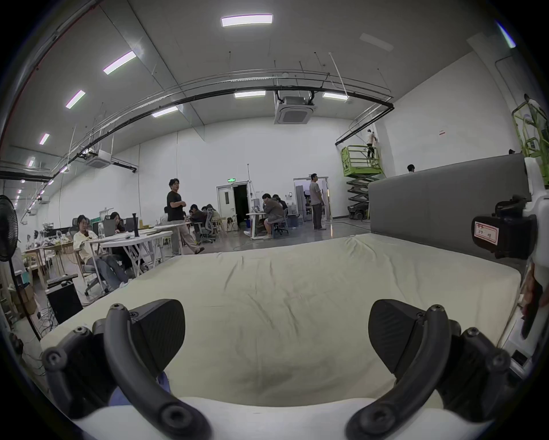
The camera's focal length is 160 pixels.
Depth comparison of the spot at <230, 266> and the spot at <233, 79>: the farther is the spot at <233, 79>.
A string stretched from the spot at <267, 113> to the spot at <233, 79> would measure 4.1m.
Looking at the spot at <267, 113> and the spot at <387, 188>, the one further back is the spot at <267, 113>.
Going straight from the spot at <235, 148> to the spot at <264, 258> covers 7.0m.
